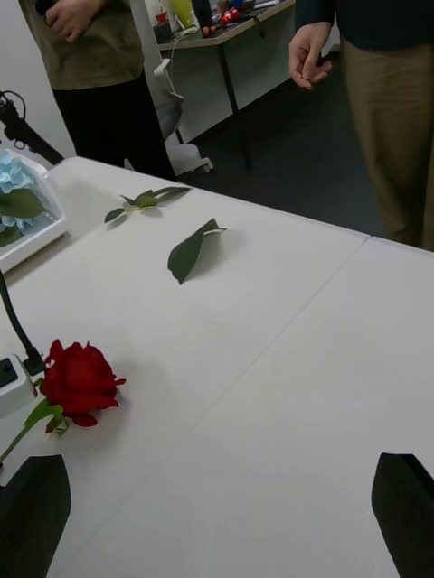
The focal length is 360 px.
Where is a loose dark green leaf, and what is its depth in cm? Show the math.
Position in the image: (187, 251)
Endpoints: (171, 274), (213, 219)
Apparent size = sqrt((213 - 171)**2 + (274 - 219)**2) = 69 px
True size ~ 9.3 cm
Depth = focal length * true size / apparent size = 360 * 9.3 / 69 = 48.5 cm
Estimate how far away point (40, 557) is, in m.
0.083
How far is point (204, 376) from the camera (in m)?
0.348
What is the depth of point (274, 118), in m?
2.637
